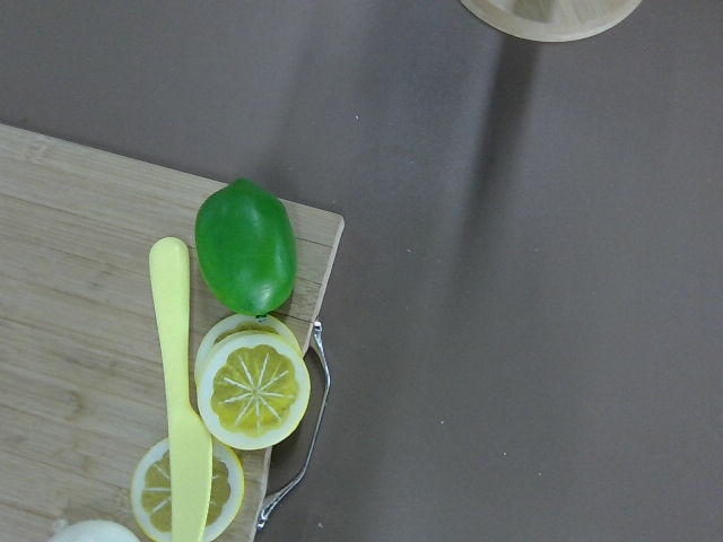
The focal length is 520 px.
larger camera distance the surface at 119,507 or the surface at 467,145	The surface at 467,145
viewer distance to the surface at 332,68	339 mm
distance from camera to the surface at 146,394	291 mm
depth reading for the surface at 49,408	291 mm
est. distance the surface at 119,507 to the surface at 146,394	62 mm
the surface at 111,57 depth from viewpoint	339 mm
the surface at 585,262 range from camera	319 mm
